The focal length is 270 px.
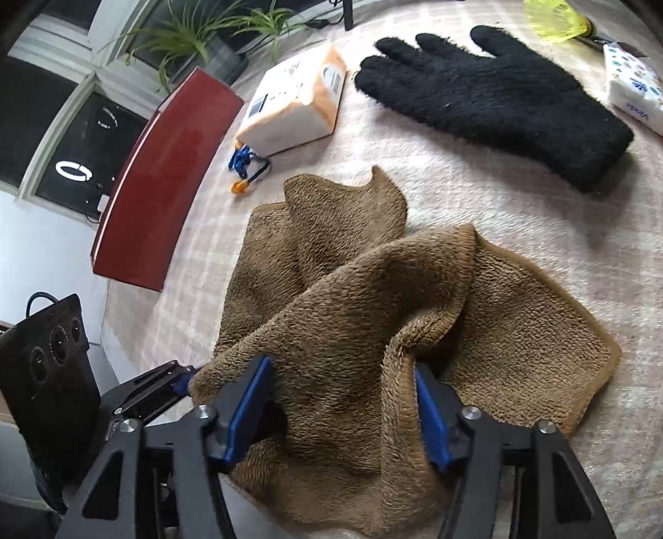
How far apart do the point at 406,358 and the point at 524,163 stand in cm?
12.9

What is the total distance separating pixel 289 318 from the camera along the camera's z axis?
110 mm

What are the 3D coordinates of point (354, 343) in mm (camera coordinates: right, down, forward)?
(9, 29, 104)

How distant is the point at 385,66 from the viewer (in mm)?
167

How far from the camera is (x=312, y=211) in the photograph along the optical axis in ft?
0.49

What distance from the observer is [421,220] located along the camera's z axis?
5.77 inches

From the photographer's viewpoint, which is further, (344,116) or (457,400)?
(344,116)

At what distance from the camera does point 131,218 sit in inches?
10.20

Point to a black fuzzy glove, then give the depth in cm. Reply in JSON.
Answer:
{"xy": [498, 98], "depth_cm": 11.5}

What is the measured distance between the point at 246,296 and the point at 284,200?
9.3 centimetres

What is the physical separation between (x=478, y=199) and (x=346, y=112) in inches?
5.70

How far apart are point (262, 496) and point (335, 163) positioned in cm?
22.7

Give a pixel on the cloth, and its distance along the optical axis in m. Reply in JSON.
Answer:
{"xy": [357, 300], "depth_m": 0.103}

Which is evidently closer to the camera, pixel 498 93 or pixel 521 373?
pixel 521 373

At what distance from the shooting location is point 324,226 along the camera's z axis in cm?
14.4

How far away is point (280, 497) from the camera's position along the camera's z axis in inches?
4.03

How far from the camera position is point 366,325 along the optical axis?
0.341ft

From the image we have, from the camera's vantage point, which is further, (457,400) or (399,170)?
(399,170)

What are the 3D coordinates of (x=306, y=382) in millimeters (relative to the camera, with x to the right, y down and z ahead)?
(-11, 48, 108)
